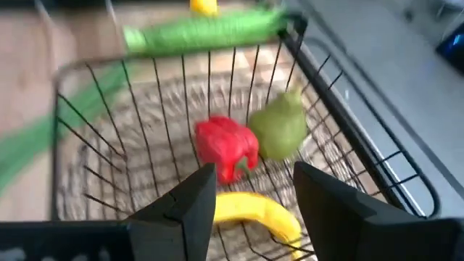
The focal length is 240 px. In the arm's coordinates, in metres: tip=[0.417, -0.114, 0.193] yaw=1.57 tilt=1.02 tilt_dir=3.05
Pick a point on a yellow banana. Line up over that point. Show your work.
Yellow banana: pixel (258, 213)
Spot straight below the gripper: (223, 248)
Offset right in the image ≈ 0.026 m
Offset up in the image ≈ 0.018 m
Image right, in the arm's axes = (cos(yaw), sin(yaw)) = (cos(1.57), sin(1.57)) = (0.001, 1.000)
Image up, in the arm's axes = (-sin(yaw), cos(yaw)) = (-1.000, 0.001)
Move = offset right · image right + offset up · image up = 0.026 · (0.001, 1.000) + 0.018 · (-1.000, 0.001) = (-0.018, 0.026) m
New position = tip + move = (0.417, -0.114) + (-0.018, 0.026) = (0.399, -0.088) m
Distance to move = √((-0.018)² + 0.026²) = 0.032 m
Lined up before the move (within 0.02 m)? 0.032 ≥ 0.02, so no
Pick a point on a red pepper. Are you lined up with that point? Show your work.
Red pepper: pixel (226, 145)
Spot straight below the gripper: (223, 248)
Offset right in the image ≈ -0.005 m
Offset up in the image ≈ 0.092 m
Image right, in the arm's axes = (cos(yaw), sin(yaw)) = (cos(1.57), sin(1.57)) = (0.001, 1.000)
Image up, in the arm's axes = (-sin(yaw), cos(yaw)) = (-1.000, 0.001)
Move = offset right · image right + offset up · image up = -0.005 · (0.001, 1.000) + 0.092 · (-1.000, 0.001) = (-0.092, -0.005) m
New position = tip + move = (0.417, -0.114) + (-0.092, -0.005) = (0.325, -0.119) m
Distance to move = √((-0.092)² + (-0.005)²) = 0.092 m
Lined up (within 0.02 m)? 0.092 ≥ 0.02, so no
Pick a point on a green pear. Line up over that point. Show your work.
Green pear: pixel (281, 130)
Spot straight below the gripper: (223, 248)
Offset right in the image ≈ 0.060 m
Offset up in the image ≈ 0.118 m
Image right, in the arm's axes = (cos(yaw), sin(yaw)) = (cos(1.57), sin(1.57)) = (0.001, 1.000)
Image up, in the arm's axes = (-sin(yaw), cos(yaw)) = (-1.000, 0.001)
Move = offset right · image right + offset up · image up = 0.060 · (0.001, 1.000) + 0.118 · (-1.000, 0.001) = (-0.118, 0.060) m
New position = tip + move = (0.417, -0.114) + (-0.118, 0.060) = (0.299, -0.054) m
Distance to move = √((-0.118)² + 0.060²) = 0.132 m
Lined up before the move (within 0.02 m)? 0.132 ≥ 0.02, so no
